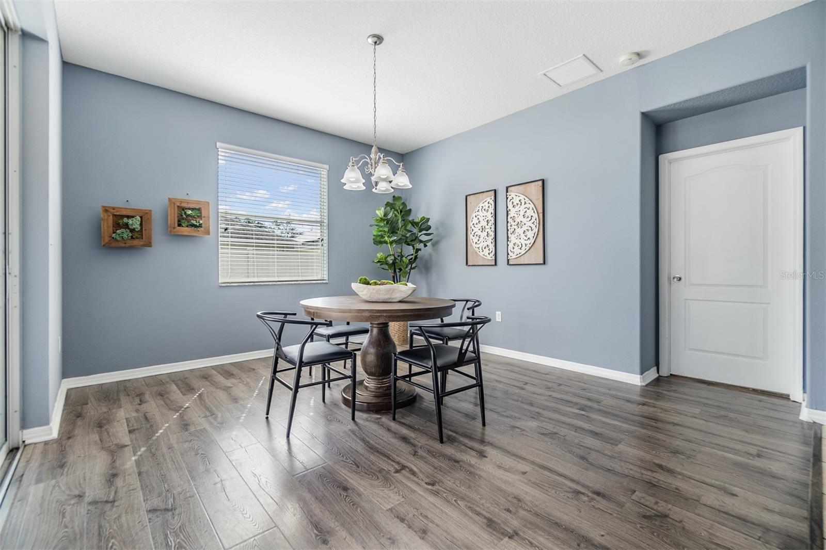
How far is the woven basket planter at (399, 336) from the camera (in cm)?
484.0
